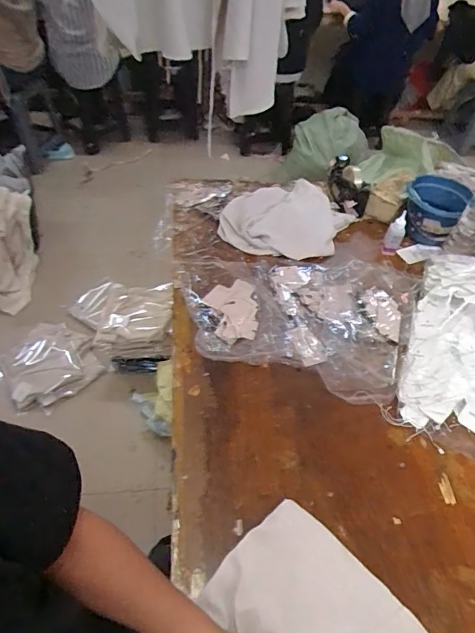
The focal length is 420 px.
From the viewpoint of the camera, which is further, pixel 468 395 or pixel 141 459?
pixel 141 459

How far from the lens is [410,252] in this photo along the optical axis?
120.0 centimetres

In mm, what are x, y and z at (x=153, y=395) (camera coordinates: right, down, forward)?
(-313, 293, 1568)

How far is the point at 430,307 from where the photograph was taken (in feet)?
3.235

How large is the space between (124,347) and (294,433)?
36.09 inches

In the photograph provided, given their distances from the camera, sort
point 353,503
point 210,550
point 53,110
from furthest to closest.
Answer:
1. point 53,110
2. point 353,503
3. point 210,550

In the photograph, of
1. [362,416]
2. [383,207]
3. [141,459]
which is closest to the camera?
[362,416]

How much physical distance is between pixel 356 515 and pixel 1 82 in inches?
99.45

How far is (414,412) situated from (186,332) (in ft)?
1.617

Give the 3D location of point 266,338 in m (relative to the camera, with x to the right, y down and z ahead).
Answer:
(0.062, 0.046, 0.897)

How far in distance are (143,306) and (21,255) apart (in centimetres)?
66.9

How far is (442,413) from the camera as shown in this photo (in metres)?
0.835

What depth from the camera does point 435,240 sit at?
117.9cm

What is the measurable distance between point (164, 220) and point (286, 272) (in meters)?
0.376

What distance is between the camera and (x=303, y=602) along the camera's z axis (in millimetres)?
603

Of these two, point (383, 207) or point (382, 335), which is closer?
point (382, 335)

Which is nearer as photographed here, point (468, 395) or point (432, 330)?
point (468, 395)

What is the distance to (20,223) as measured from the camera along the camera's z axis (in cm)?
175.5

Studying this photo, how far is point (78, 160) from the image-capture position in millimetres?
2316

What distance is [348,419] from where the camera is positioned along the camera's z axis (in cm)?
82.9

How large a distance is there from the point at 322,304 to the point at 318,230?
0.876 ft

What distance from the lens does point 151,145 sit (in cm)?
253.2

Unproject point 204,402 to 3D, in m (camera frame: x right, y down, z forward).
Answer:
(-0.065, 0.169, 0.826)
